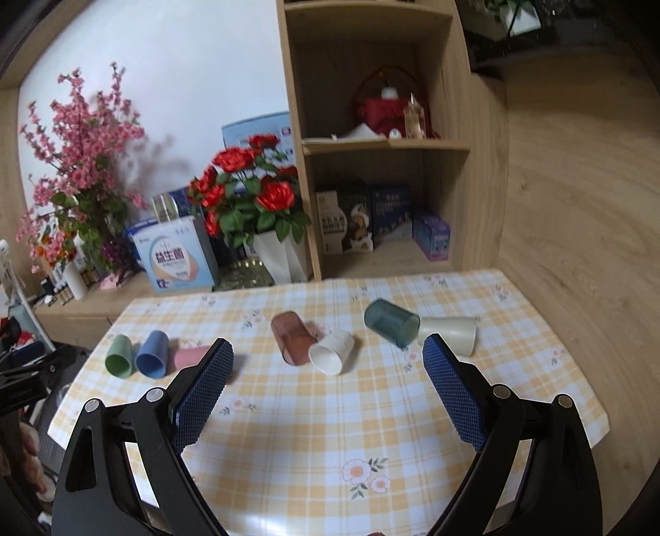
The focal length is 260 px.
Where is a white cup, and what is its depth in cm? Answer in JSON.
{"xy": [331, 352], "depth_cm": 42.8}
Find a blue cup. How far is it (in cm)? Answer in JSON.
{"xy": [152, 346], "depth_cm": 42.5}
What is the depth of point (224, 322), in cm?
58.0
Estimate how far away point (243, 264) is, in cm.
89.6
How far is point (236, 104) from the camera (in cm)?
73.6
